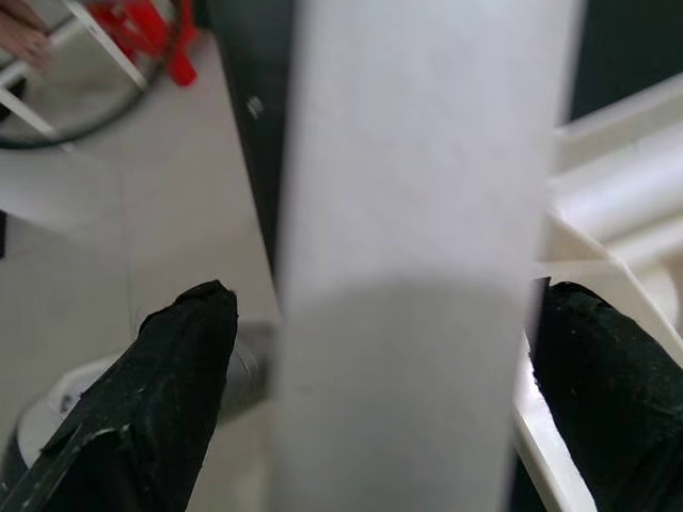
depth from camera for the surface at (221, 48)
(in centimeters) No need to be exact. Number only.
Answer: 29
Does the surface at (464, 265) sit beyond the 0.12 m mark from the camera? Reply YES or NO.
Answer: NO
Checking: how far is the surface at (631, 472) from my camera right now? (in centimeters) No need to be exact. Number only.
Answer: 6
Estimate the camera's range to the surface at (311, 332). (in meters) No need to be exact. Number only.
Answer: 0.06
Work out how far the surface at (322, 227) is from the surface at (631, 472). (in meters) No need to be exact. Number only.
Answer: 0.06
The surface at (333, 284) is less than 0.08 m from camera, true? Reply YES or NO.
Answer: YES
